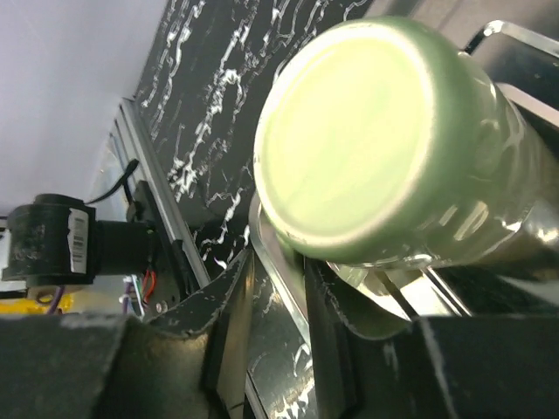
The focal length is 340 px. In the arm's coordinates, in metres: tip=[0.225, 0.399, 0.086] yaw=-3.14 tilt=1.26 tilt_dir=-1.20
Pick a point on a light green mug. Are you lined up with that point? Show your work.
Light green mug: at (396, 161)
Spot straight below the gripper: (371, 264)
Gap right in the image ≈ 0.069 m
Gap up in the image ≈ 0.020 m
Image right, in the arm's axes = (cos(yaw), sin(yaw)) = (cos(-3.14), sin(-3.14)) = (-1.000, -0.002)
Image up, in the arm's axes = (-sin(yaw), cos(yaw)) = (0.002, -1.000)
Move = gap right · image right + gap up · image up = 0.069 · (-1.000, -0.002) + 0.020 · (0.002, -1.000) = (-0.069, -0.020) m
Goal = tip + move = (0.225, 0.399) + (-0.069, -0.020) = (0.156, 0.379) m
Distance to move = √((-0.069)² + (-0.020)²) = 0.072 m
Lined up (within 0.02 m)? 0.072 ≥ 0.02, so no
